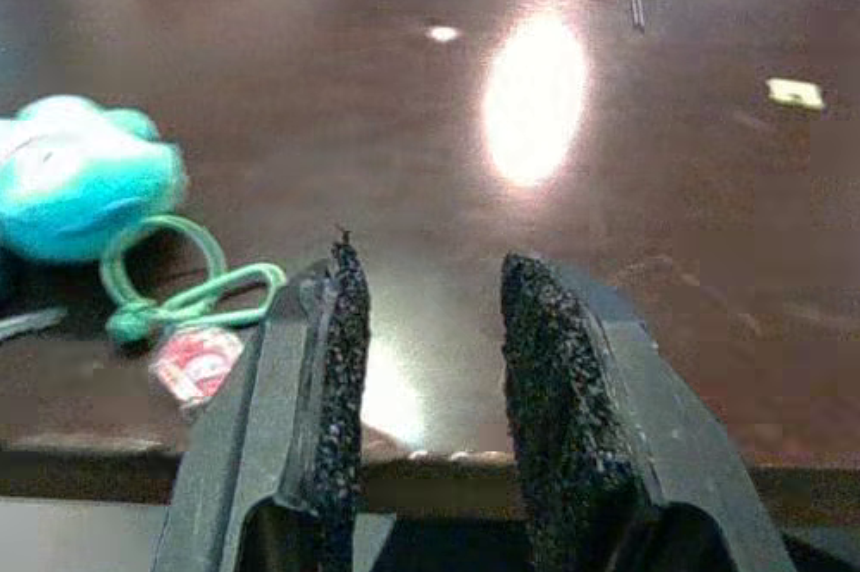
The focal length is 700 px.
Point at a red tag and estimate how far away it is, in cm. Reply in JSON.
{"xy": [202, 362], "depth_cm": 20.8}
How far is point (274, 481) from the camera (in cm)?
6.6
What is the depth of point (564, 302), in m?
0.09
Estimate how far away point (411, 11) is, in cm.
44.4
